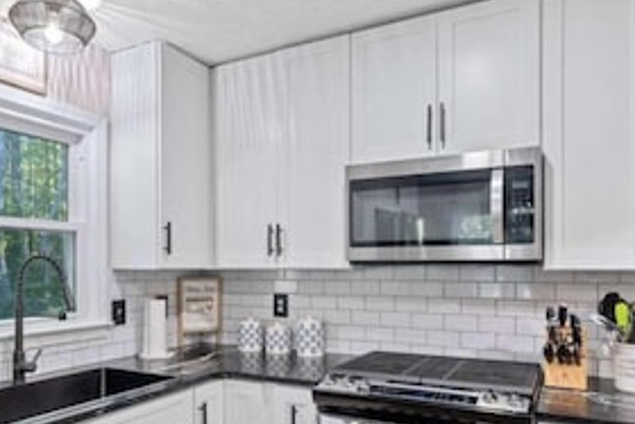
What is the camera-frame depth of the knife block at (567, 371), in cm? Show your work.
Edge pixels: (542, 371), (588, 371)
Physical size across the line of sight ≈ 17.9 cm
Apparent size = 588 - 542 = 46 px
Focal length ≈ 560 px
Distance from the camera = focal length * physical size / apparent size = 560 * 17.9 / 46 = 217.9 cm
